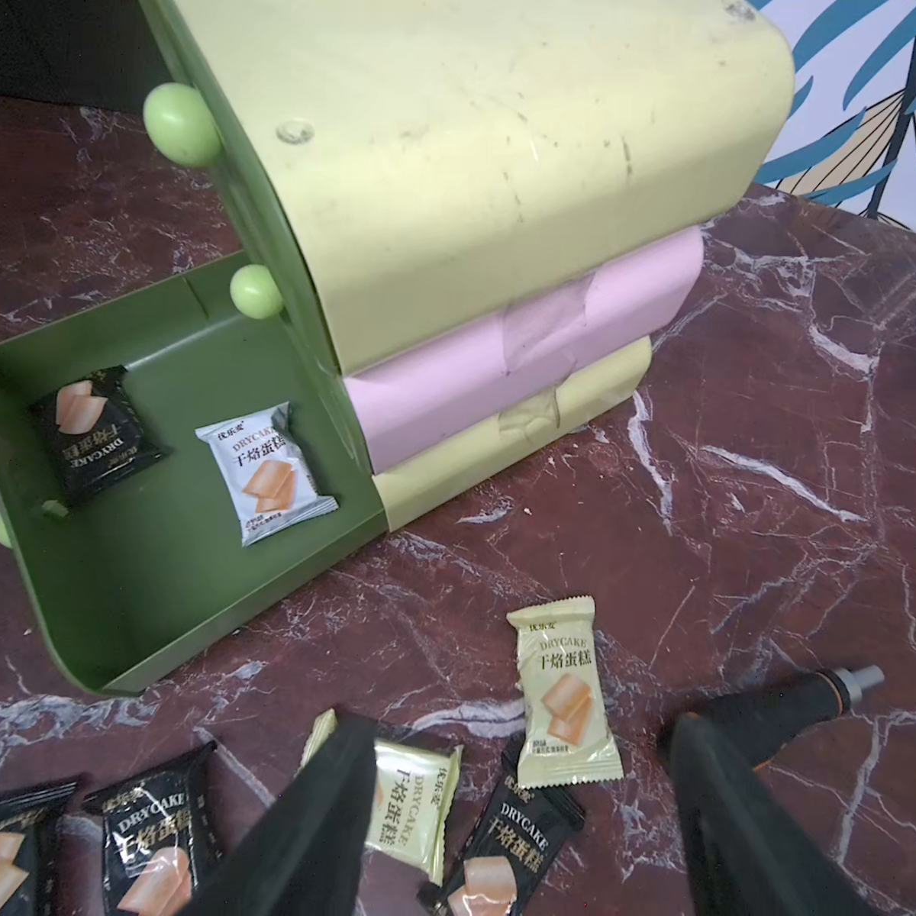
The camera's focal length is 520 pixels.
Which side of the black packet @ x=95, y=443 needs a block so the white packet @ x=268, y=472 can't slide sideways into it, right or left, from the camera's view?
right
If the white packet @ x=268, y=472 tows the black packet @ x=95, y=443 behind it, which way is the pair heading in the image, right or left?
right
